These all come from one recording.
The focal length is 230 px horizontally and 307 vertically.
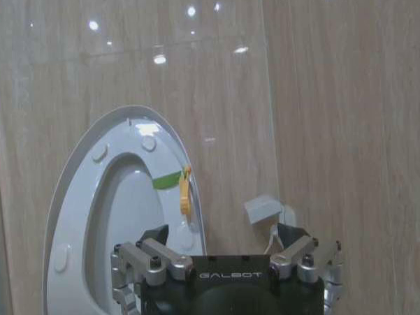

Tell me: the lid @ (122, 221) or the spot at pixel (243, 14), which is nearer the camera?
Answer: lid @ (122, 221)
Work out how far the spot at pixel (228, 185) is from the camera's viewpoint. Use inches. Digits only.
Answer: 34.4
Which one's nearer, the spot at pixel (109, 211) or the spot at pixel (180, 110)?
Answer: spot at pixel (109, 211)
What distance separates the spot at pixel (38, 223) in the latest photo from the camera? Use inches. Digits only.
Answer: 33.7
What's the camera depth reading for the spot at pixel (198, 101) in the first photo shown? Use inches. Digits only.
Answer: 35.2
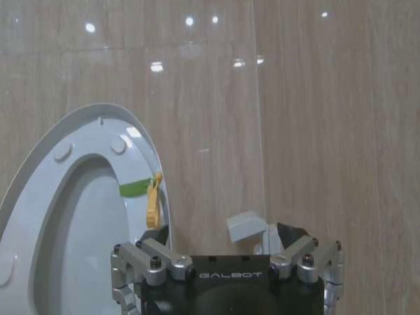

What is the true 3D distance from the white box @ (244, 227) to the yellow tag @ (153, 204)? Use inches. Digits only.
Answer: 13.5
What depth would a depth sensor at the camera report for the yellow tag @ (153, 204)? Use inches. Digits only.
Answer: 17.6
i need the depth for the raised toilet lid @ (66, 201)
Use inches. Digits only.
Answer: 20.6
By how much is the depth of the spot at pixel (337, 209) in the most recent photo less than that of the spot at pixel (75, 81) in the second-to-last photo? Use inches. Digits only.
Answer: 16.6
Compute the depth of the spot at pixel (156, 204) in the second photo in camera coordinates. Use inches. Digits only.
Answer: 18.0
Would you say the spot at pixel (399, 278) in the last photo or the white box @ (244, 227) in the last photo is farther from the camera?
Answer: white box @ (244, 227) in the last photo
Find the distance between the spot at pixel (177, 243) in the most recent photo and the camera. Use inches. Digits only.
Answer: 31.5
